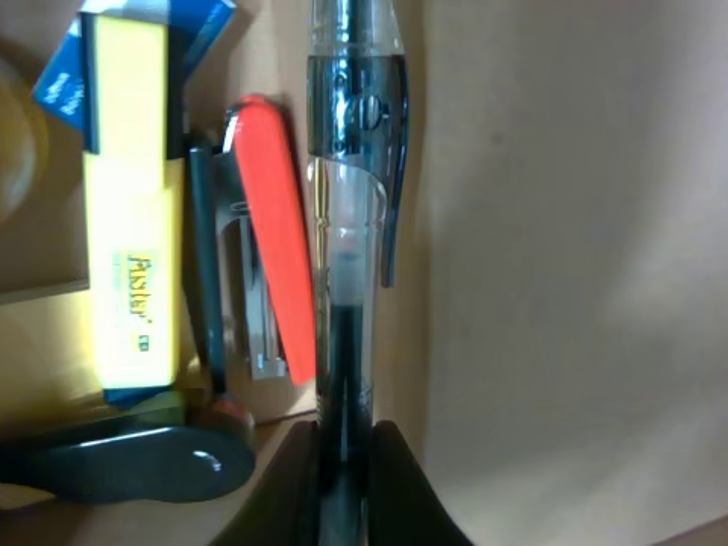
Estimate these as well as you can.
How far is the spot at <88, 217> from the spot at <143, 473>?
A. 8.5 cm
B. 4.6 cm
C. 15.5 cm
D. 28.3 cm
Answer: A.
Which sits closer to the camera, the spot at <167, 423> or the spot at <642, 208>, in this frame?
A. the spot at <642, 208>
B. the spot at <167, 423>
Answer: A.
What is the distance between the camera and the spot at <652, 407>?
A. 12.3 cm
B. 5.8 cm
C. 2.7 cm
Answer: A.
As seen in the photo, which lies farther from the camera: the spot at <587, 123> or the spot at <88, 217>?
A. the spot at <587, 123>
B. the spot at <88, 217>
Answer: B.
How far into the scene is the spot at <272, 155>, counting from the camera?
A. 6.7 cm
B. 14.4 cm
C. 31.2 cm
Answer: B.
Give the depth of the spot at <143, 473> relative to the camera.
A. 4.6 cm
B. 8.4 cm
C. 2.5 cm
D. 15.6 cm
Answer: D.
